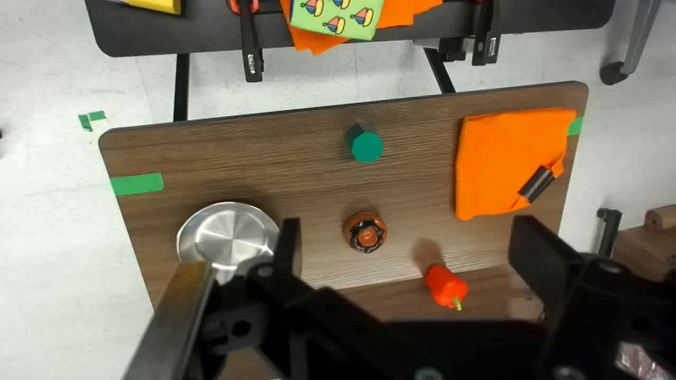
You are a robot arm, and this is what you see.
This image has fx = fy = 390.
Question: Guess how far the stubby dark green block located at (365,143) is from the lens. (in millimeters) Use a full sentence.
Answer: The stubby dark green block located at (365,143) sits 474 mm from the camera.

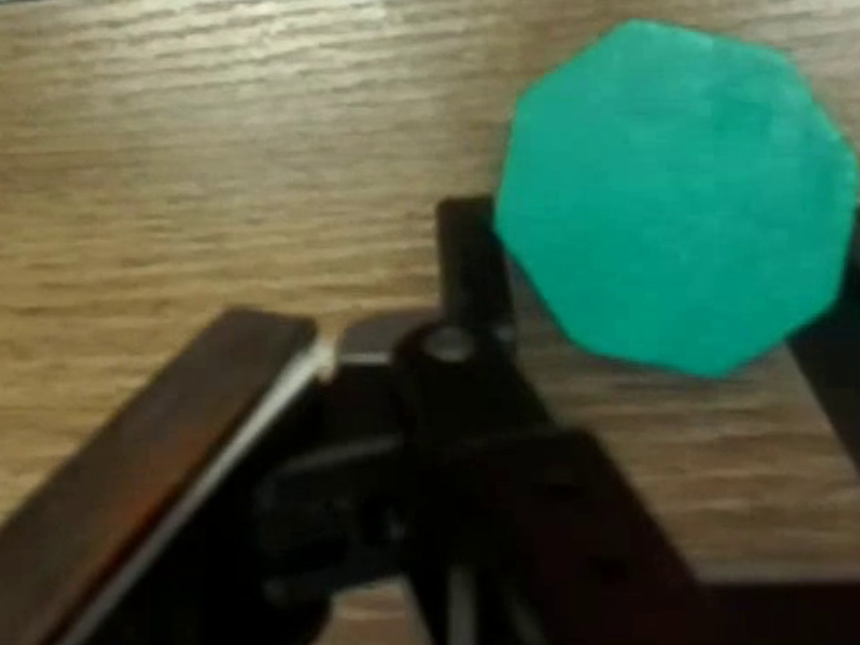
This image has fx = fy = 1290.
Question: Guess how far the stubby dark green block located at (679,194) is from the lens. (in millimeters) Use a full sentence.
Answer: The stubby dark green block located at (679,194) sits 146 mm from the camera.

